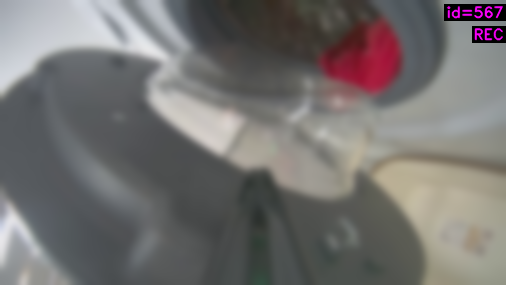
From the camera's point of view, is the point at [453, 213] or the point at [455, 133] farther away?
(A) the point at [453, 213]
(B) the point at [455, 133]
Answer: A
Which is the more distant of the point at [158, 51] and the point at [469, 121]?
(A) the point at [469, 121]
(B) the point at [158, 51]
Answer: B
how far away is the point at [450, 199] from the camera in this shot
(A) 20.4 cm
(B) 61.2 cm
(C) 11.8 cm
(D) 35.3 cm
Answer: D
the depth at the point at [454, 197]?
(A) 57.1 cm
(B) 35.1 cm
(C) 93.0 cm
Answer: B
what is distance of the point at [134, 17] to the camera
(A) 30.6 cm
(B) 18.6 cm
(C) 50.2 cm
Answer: A
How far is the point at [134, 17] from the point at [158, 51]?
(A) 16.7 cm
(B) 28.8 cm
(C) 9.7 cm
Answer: C
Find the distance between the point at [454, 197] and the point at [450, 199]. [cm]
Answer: 0.8 cm
